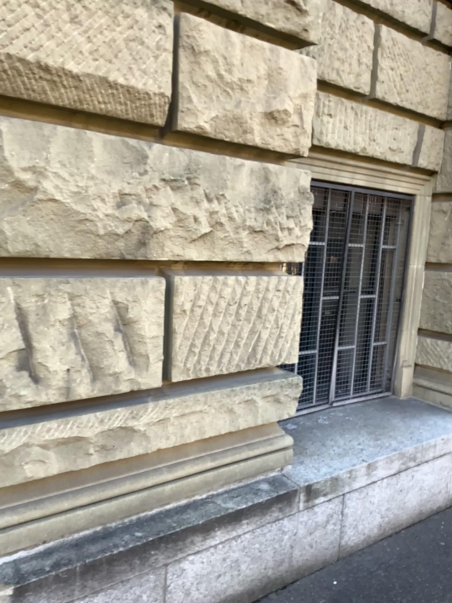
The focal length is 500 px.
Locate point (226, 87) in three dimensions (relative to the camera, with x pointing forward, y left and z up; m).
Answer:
(2.06, 0.00, 0.86)

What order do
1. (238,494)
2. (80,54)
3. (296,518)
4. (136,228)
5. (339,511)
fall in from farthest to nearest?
(339,511) → (296,518) → (238,494) → (136,228) → (80,54)

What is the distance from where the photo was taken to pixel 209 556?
212 cm

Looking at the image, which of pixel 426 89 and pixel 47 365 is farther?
pixel 426 89

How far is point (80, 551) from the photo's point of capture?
1.80 metres

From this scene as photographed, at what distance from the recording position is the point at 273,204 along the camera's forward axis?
2.23 meters

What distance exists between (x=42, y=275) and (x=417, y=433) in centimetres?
246

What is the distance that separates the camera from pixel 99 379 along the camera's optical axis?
1.84 m

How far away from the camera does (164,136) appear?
2.00 metres

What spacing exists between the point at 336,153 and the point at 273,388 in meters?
1.53

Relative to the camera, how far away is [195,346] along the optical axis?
2133 millimetres

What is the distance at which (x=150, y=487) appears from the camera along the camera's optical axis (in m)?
2.08

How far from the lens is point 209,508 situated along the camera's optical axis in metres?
2.13

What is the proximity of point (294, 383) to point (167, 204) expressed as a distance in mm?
1115

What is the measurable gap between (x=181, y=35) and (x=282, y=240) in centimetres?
95

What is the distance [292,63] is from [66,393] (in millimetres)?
1710

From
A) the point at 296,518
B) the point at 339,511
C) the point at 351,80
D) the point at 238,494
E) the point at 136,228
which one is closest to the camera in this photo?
the point at 136,228

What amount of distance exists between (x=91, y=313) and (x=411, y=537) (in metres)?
2.35

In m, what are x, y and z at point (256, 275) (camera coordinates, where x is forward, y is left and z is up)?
(2.28, -0.14, 0.09)

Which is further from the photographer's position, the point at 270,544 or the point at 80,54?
the point at 270,544

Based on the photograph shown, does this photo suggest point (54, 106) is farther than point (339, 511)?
No

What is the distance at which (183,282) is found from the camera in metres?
2.06

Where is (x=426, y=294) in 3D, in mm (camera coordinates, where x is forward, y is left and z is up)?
(3754, -1523, 3)
